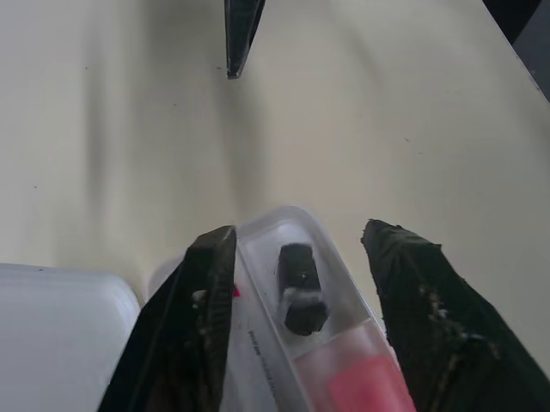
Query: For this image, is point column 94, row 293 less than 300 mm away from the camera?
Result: Yes.
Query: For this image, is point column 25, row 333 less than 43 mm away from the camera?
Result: No.
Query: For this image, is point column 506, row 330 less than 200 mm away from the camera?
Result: Yes.
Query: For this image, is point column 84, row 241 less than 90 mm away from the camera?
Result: No.
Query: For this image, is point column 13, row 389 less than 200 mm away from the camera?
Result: Yes.
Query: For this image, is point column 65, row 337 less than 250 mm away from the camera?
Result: Yes.
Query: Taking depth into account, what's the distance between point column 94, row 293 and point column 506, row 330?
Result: 135 mm.
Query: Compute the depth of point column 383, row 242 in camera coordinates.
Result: 90 mm.
